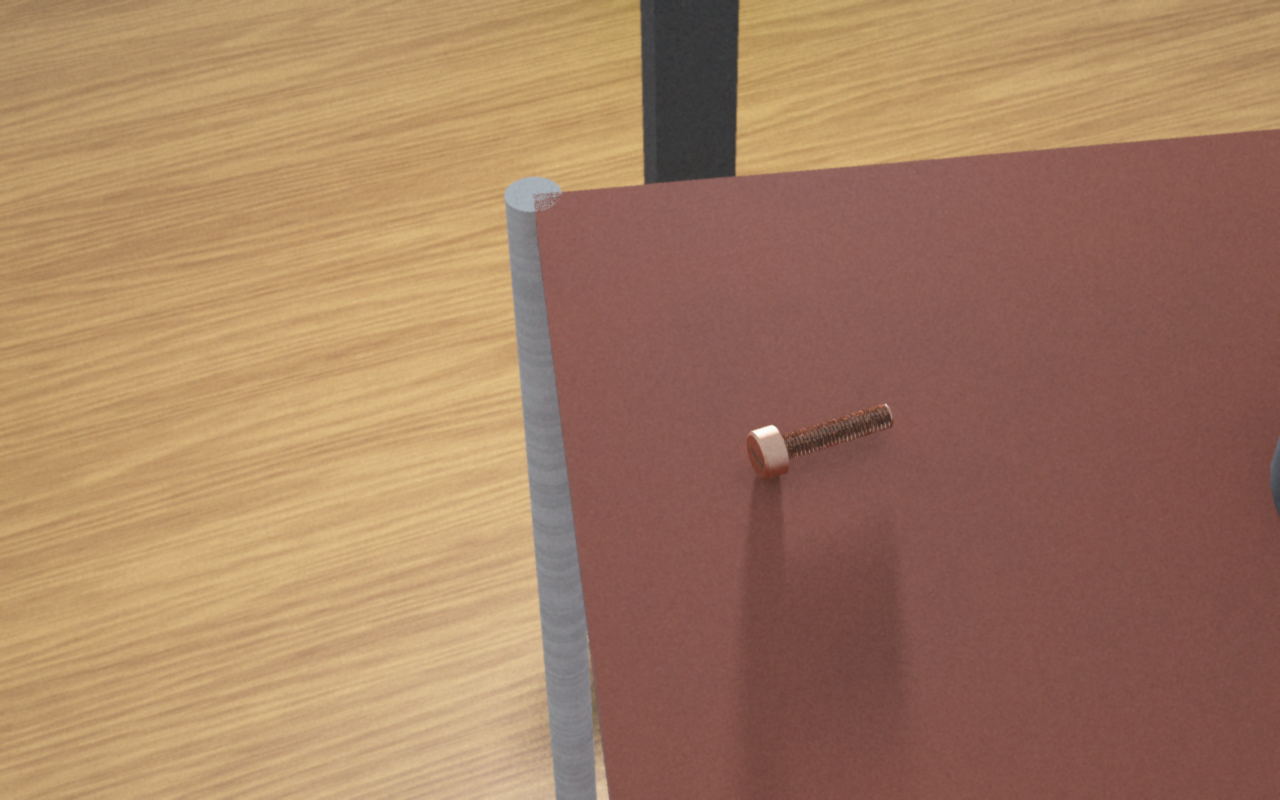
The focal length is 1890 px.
Query: Is the bolt at (811, 439) nearer to the point the photo was taken from than the surface at (509, 532)? Yes or no?
Result: yes
Query: Would you say the surface at (1209, 242) or the surface at (733, 664) is farther from the camera?
Result: the surface at (1209, 242)
Query: Tell me the distance from the viewpoint to the surface at (1208, 179).
Result: ~41.9 centimeters
